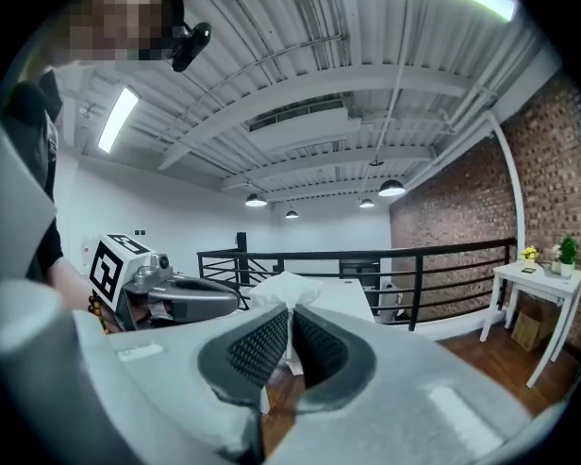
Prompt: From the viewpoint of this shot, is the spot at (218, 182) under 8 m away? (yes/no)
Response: Yes.

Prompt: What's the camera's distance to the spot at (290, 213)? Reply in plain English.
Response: Estimated at 5.4 m.

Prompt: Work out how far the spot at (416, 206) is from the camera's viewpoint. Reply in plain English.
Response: 3.3 m or so.

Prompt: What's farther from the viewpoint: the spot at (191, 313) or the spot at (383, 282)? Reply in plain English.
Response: Probably the spot at (383, 282).

